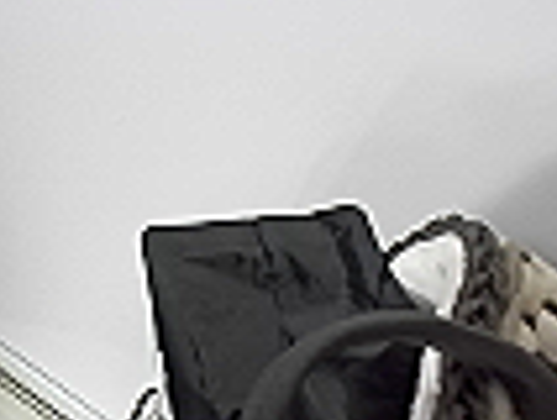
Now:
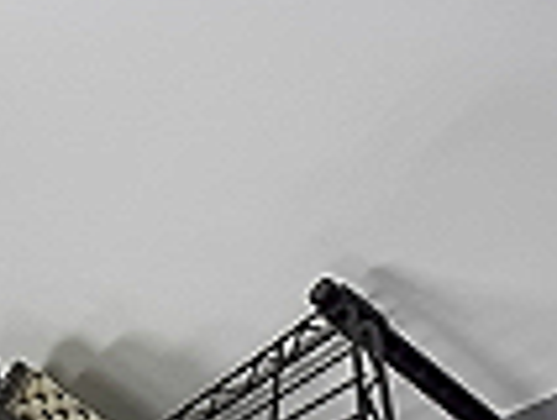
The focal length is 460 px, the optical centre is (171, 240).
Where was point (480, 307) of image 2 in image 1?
out of view
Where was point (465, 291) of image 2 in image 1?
out of view
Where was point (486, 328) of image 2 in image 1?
out of view
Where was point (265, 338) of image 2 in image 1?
out of view
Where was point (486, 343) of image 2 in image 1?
out of view
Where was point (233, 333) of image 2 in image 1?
out of view
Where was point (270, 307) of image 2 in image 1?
out of view
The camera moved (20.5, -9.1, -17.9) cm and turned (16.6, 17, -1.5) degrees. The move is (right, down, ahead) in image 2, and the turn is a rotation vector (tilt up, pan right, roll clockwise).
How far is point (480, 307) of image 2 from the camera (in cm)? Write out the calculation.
Same point in image 1: out of view, so can't triangulate
Depth by eye ≈ 40.3 cm
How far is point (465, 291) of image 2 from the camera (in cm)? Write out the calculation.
Same point in image 1: out of view, so can't triangulate
Depth by eye ≈ 40.0 cm
